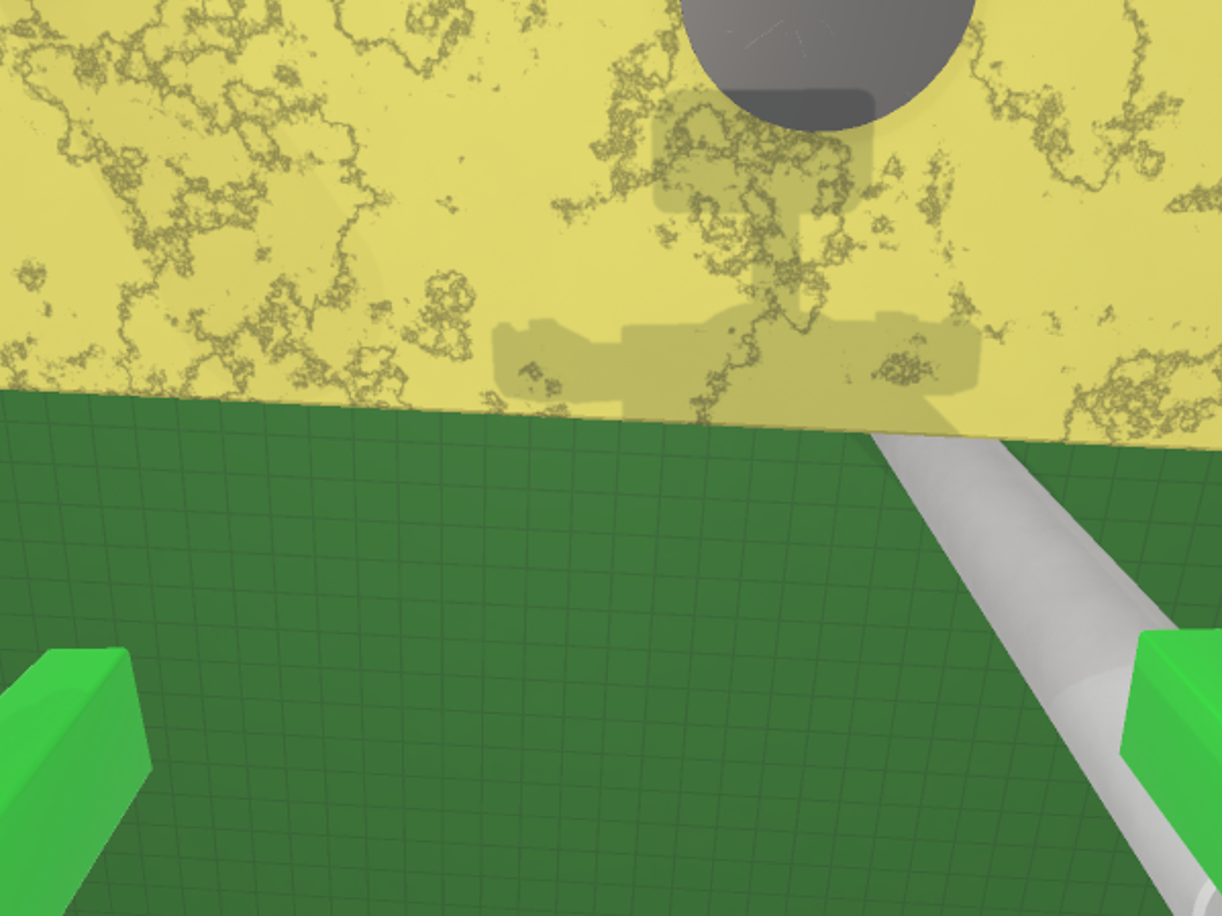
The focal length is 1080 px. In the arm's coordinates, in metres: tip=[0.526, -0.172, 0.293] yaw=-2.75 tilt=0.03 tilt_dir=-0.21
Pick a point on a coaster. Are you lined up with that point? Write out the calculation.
Coaster: pixel (827, 21)
Spot straight below the gripper: (631, 240)
Error right in the image ≈ 0.068 m
Error up in the image ≈ 0.074 m
Image right, in the arm's axes = (cos(yaw), sin(yaw)) = (cos(-2.75), sin(-2.75)) = (-0.924, -0.382)
Image up, in the arm's axes = (-sin(yaw), cos(yaw)) = (0.382, -0.924)
Move = error right × image right + error up × image up = 0.068 × (-0.924, -0.382) + 0.074 × (0.382, -0.924) = (-0.035, -0.094) m
Target = tip + move = (0.526, -0.172) + (-0.035, -0.094) = (0.491, -0.266) m
Distance to move = √((-0.035)² + (-0.094)²) = 0.100 m
Lined up (within 0.02 m)? 0.100 ≥ 0.02, so no
